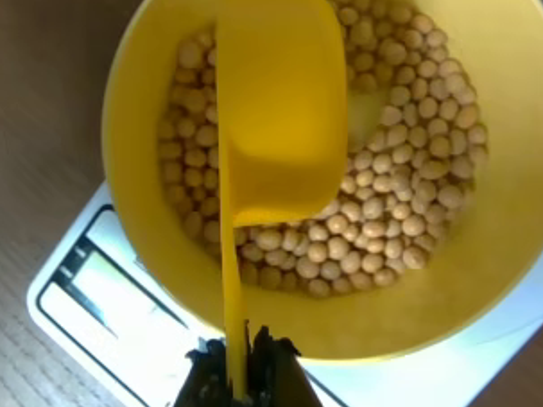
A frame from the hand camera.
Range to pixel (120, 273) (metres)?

about 0.221 m

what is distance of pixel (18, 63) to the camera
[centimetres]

about 24.1 cm

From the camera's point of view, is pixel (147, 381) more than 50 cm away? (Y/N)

N

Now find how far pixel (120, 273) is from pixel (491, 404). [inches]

about 5.9 in

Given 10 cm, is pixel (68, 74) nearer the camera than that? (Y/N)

N

